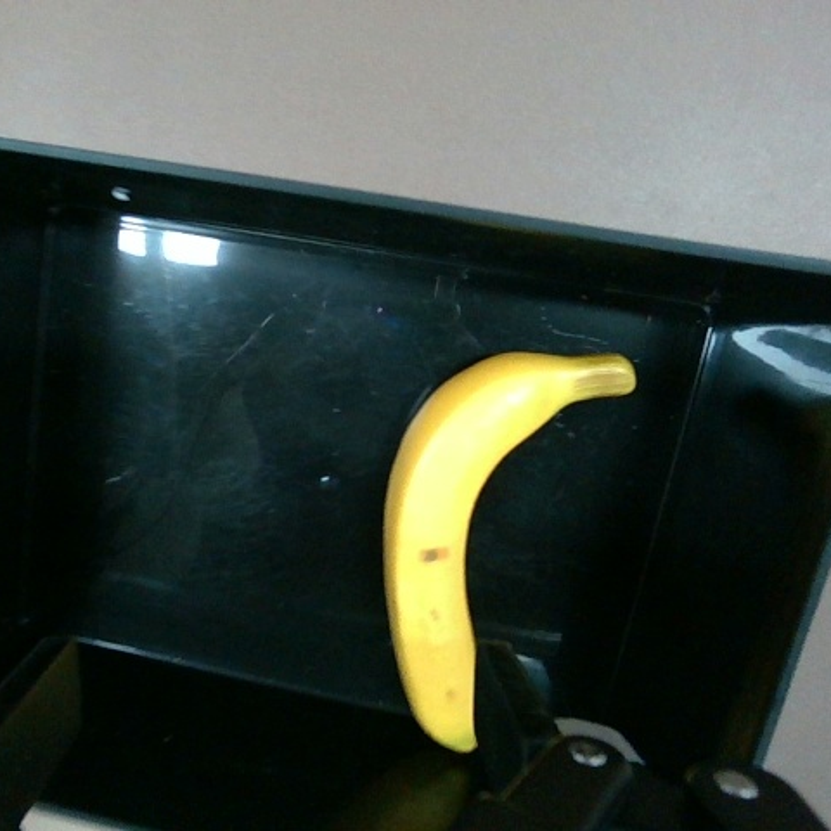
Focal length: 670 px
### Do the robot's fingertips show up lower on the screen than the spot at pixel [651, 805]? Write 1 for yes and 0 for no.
0

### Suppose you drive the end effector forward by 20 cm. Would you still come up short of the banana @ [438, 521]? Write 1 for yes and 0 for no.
0

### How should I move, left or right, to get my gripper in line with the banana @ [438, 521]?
Right

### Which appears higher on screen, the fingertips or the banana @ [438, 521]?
The banana @ [438, 521]

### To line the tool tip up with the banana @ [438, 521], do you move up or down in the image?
Up

